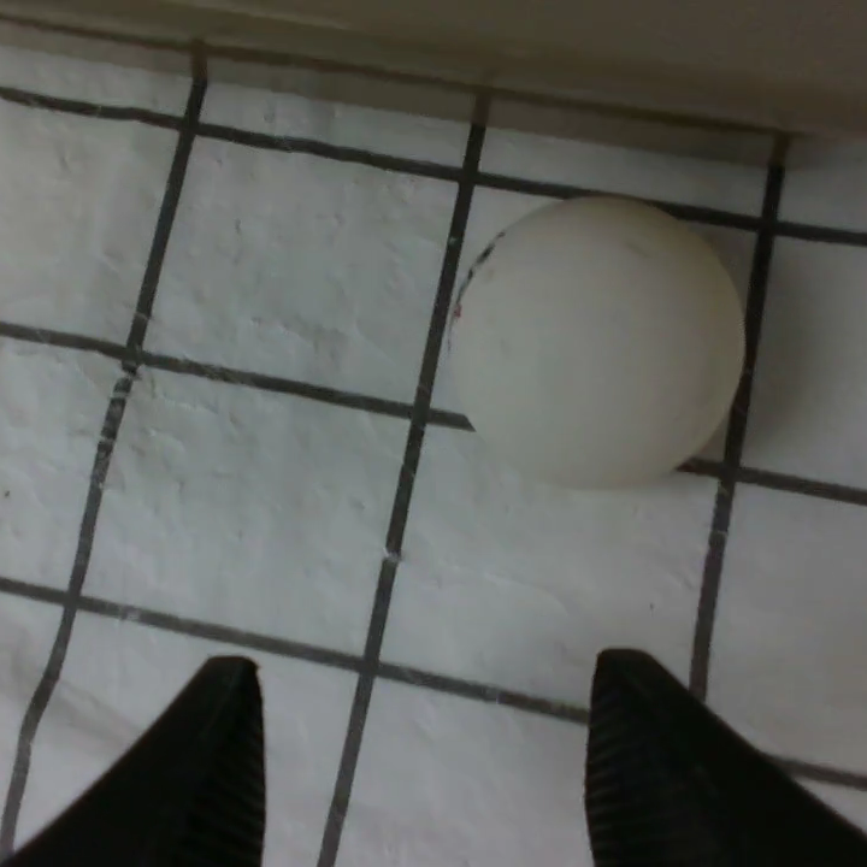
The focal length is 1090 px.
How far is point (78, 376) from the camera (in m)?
0.179
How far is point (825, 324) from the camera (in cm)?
17.1
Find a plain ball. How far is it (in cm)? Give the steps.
Location: (599, 335)
Endpoints: (449, 343), (743, 343)
Size in the image = 743 - 449 = 294 px
Physical size ≈ 3.9 cm
Distance from the camera = focal length * physical size / size in the image = 1090 * 3.9 / 294 = 14.5 cm
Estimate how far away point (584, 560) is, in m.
0.167
